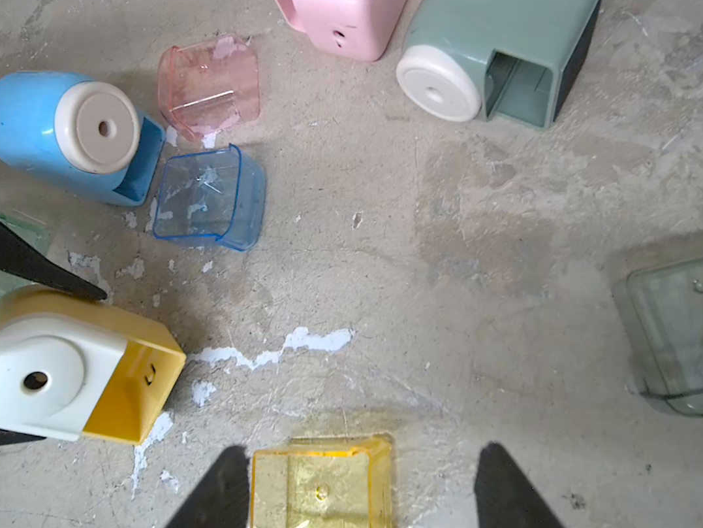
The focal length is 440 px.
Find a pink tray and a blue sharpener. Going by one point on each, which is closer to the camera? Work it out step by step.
Pink tray: at (208, 89), depth ~ 32.0 cm
Blue sharpener: at (40, 134), depth ~ 23.8 cm
Comparison: 23.8 < 32.0
Closer to the camera: blue sharpener
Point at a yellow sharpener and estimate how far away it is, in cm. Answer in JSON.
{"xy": [25, 364], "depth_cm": 18.3}
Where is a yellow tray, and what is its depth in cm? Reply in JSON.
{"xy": [322, 506], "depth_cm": 21.9}
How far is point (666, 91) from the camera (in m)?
0.230
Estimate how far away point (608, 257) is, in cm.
21.5
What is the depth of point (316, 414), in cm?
23.2
